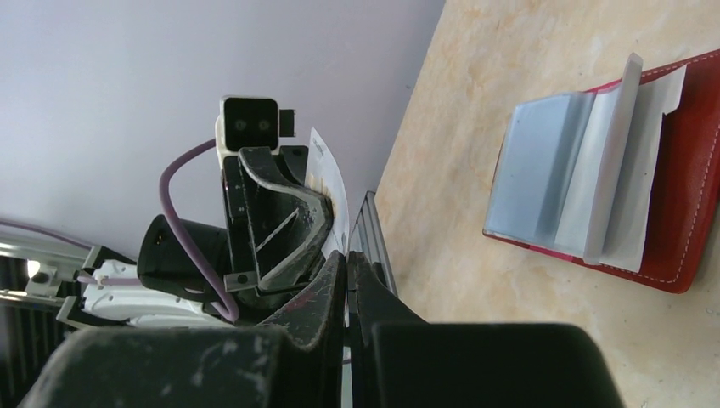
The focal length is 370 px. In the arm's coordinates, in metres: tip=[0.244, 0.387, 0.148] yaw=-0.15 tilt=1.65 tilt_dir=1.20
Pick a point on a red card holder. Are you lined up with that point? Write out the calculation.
Red card holder: at (686, 183)
Where the gripper would land if it went straight down: (613, 324)
Error right in the picture ~ 0.069 m
Error up in the picture ~ 0.019 m
Picture right, in the arm's axes = (cos(yaw), sin(yaw)) = (cos(-0.15), sin(-0.15)) = (0.989, -0.149)
Picture up, in the arm's axes = (-sin(yaw), cos(yaw)) = (0.149, 0.989)
Move = error right * picture right + error up * picture up = 0.069 * (0.989, -0.149) + 0.019 * (0.149, 0.989) = (0.071, 0.009) m
New position = tip + move = (0.244, 0.387) + (0.071, 0.009) = (0.315, 0.396) m
Distance to move = sqrt(0.071**2 + 0.009**2) = 0.072 m
Lined up (within 0.02 m)? 0.072 >= 0.02, so no
